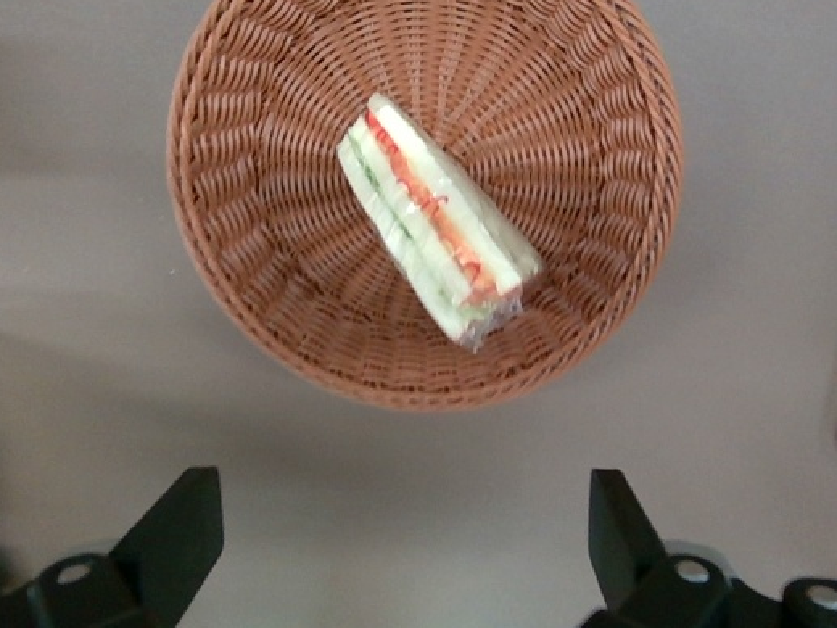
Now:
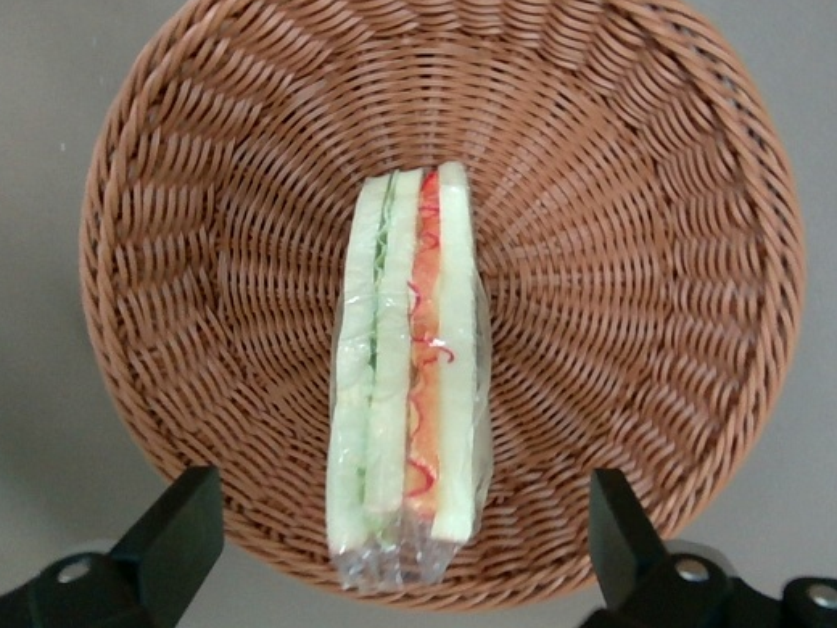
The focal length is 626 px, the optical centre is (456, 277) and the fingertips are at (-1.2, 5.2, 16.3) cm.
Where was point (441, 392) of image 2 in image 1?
[452, 218]
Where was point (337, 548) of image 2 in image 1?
[455, 337]
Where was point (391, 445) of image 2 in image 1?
[446, 266]
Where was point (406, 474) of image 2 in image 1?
[464, 274]
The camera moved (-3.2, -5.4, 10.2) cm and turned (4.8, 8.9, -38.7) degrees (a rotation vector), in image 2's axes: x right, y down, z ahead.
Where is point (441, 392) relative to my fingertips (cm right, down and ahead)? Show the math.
Match in image 1: (452, 218)
Lens distortion: small
Corrected for the turn = (452, 218) rotated by (-4.8, -8.9, 38.7) degrees = (382, 245)
Disparity in y = 245 - 392 = -147 px
Pixels from centre = 245 - 277 = -32 px
Depth = (focal length * move down - pixels from centre * move ahead) / disparity = (626 * (-5.4) - (-32) * 10.2) / (-147) = (-3380.4 - (-326.4)) / (-147) = -3054 / (-147) = 20.8 cm
Right of the camera = (x - centre x) * depth / focal length = (441 - 456) * 20.8 / 626 = -0.5 cm
Down from the camera = (y - centre y) * depth / focal length = (392 - 277) * 20.8 / 626 = 3.8 cm
From the fingertips = (right, down, depth) - fingertips = (-0.5, 3.8, 20.8) - (-1.2, 5.2, 16.3) = (0.7, -1.4, 4.5) cm
Between the fingers? no
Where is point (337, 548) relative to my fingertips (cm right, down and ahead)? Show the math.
Match in image 1: (455, 337)
Lens distortion: small
Corrected for the turn = (455, 337) rotated by (-4.8, -8.9, 38.7) degrees = (308, 342)
Disparity in y = 342 - 548 = -206 px
Pixels from centre = 342 - 277 = 65 px
Depth = (focal length * move down - pixels from centre * move ahead) / disparity = (626 * (-5.4) - 65 * 10.2) / (-206) = (-3380.4 - 663) / (-206) = -4043.4 / (-206) = 19.6 cm
Right of the camera = (x - centre x) * depth / focal length = (337 - 456) * 19.6 / 626 = -3.7 cm
Down from the camera = (y - centre y) * depth / focal length = (548 - 277) * 19.6 / 626 = 8.5 cm
From the fingertips = (right, down, depth) - fingertips = (-3.7, 8.5, 19.6) - (-1.2, 5.2, 16.3) = (-2.5, 3.3, 3.3) cm
Between the fingers? no
